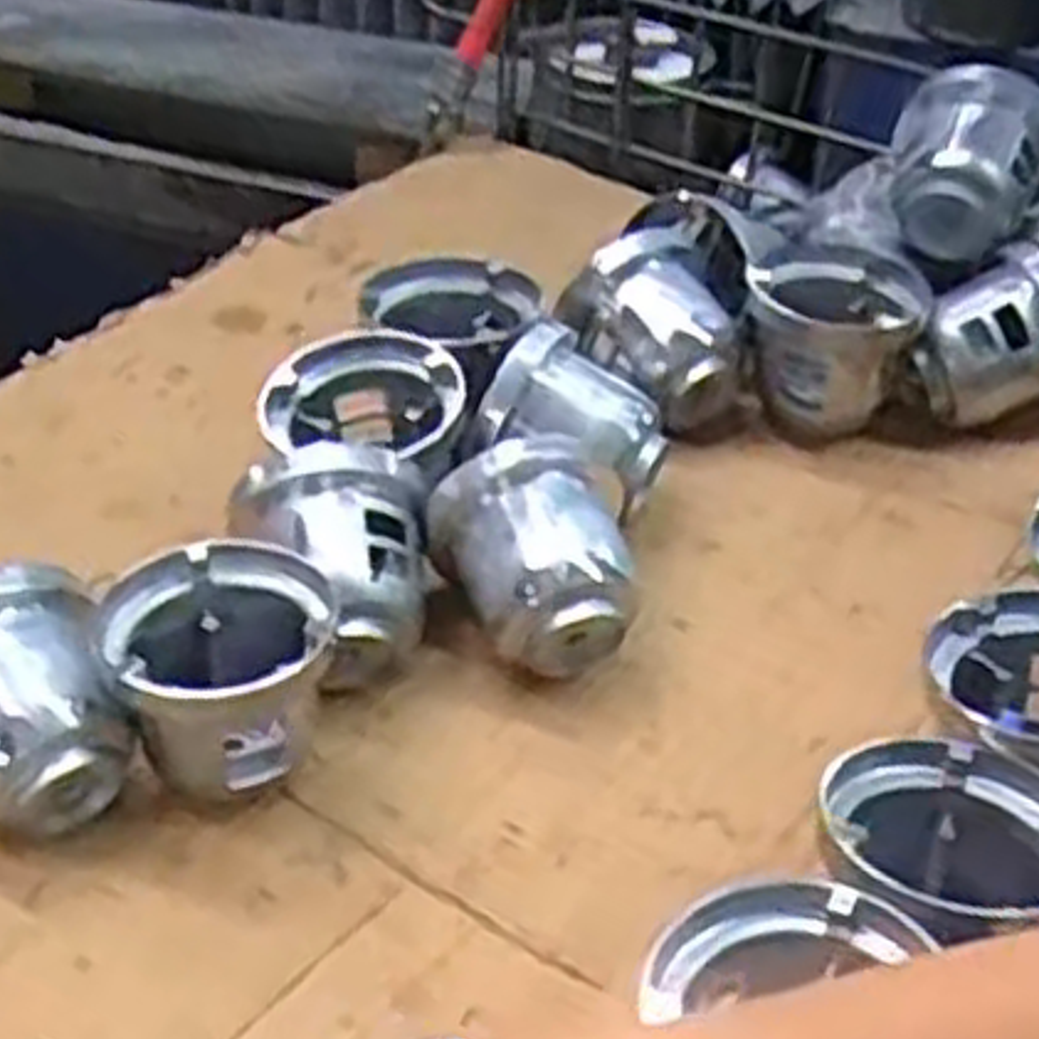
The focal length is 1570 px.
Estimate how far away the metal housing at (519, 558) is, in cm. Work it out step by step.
Edges: (476, 454), (601, 661)
Actual size ~ 10.8 cm
Size in pixels = sqrt((601 - 476)**2 + (661 - 454)**2) = 242 px
Distance from the camera = focal length * actual size / size in pixels = 1570 * 10.8 / 242 = 70.1 cm
